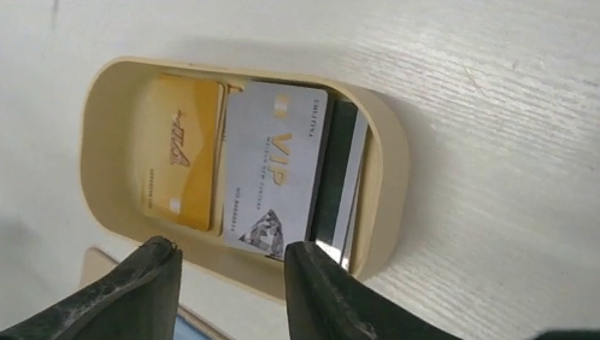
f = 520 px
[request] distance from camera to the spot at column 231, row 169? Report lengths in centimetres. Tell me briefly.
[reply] I'd estimate 28.4 centimeters.
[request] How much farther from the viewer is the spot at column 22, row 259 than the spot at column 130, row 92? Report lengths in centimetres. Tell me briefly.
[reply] 10.1 centimeters more distance.
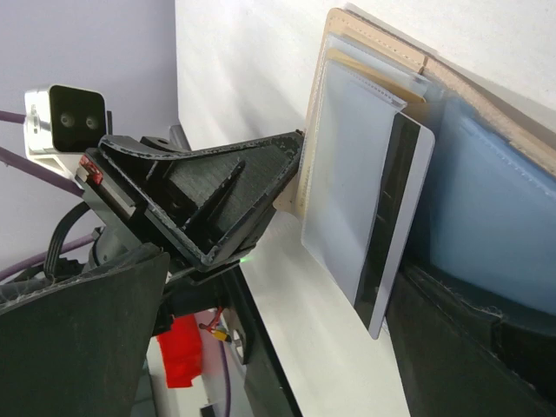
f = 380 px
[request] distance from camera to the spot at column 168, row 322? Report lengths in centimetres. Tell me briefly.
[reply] I'd estimate 40.8 centimeters.
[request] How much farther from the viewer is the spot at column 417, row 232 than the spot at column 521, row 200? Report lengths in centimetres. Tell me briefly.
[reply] 3.6 centimeters more distance.
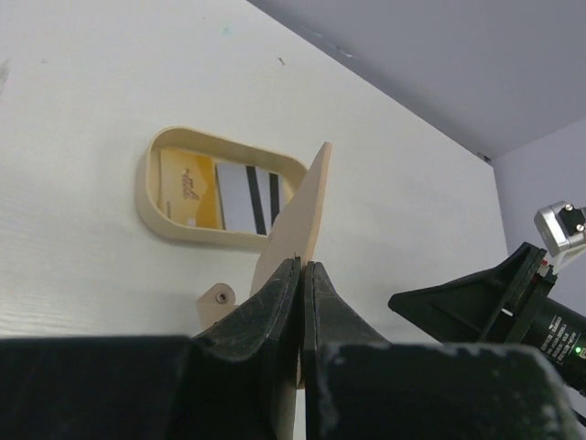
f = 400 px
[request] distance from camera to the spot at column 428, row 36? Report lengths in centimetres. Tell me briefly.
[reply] I'd estimate 61.8 centimeters.
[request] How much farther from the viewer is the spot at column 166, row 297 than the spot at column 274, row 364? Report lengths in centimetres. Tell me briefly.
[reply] 29.4 centimeters more distance.
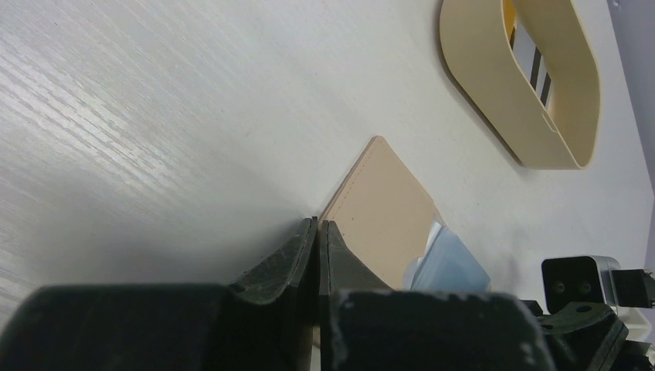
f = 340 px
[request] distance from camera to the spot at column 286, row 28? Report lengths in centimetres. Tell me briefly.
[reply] I'd estimate 14.5 centimeters.
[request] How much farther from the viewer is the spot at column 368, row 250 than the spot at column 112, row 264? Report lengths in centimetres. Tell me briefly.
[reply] 6.5 centimeters more distance.
